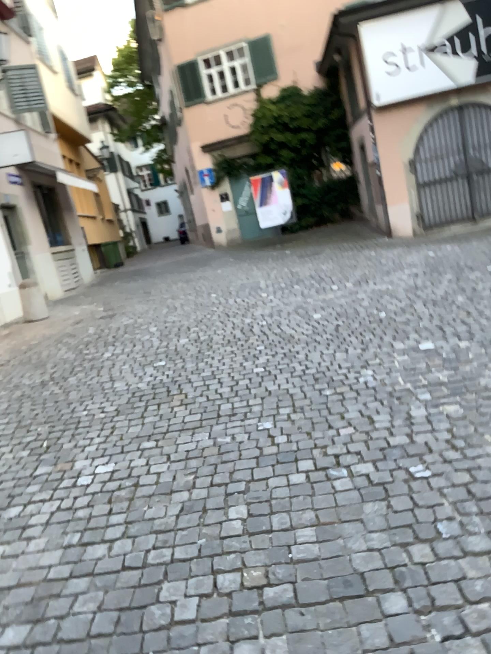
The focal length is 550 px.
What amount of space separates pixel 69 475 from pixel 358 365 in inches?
85.6

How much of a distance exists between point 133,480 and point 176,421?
2.50 feet

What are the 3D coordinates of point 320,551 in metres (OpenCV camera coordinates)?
(0.29, 0.89, 2.11)

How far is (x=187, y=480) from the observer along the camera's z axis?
2.86 meters

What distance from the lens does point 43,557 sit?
241 cm

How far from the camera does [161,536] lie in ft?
7.87

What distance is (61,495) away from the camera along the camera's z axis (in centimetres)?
293

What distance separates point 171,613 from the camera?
6.36 ft

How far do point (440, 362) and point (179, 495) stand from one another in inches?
84.5

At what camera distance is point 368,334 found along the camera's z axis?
4859 millimetres

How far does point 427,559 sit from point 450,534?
174mm

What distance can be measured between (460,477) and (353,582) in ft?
2.56

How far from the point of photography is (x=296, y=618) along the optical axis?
5.94 ft

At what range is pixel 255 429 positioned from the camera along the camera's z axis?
335 cm

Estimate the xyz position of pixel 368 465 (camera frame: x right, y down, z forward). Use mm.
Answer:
(603, 707, 2680)

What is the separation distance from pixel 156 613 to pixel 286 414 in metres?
1.70

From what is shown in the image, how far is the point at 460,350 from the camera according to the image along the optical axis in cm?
409

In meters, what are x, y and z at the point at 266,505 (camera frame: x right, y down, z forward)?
(0.10, 0.84, 2.49)
